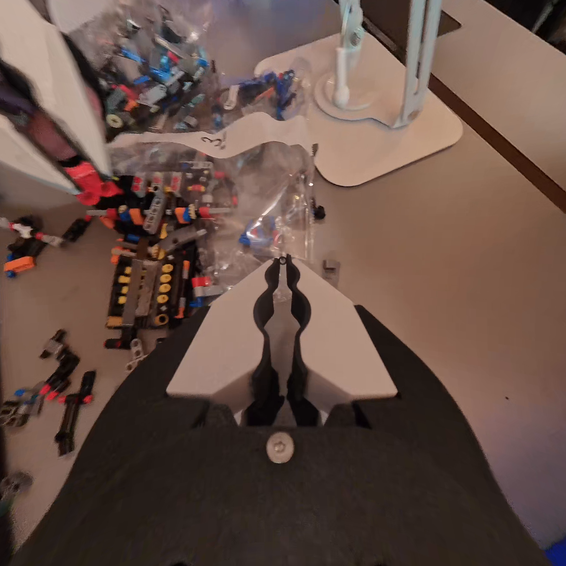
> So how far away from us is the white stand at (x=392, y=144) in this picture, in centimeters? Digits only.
25.5
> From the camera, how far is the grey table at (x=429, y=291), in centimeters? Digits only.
20.3
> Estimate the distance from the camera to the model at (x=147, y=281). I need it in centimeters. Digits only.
18.6
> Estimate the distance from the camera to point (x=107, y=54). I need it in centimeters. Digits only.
24.1
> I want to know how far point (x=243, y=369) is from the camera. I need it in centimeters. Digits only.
6.9
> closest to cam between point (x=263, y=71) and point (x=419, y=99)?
point (x=419, y=99)
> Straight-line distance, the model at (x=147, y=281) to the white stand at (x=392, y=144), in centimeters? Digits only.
27.7
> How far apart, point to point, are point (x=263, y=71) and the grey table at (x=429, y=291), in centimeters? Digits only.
32.9
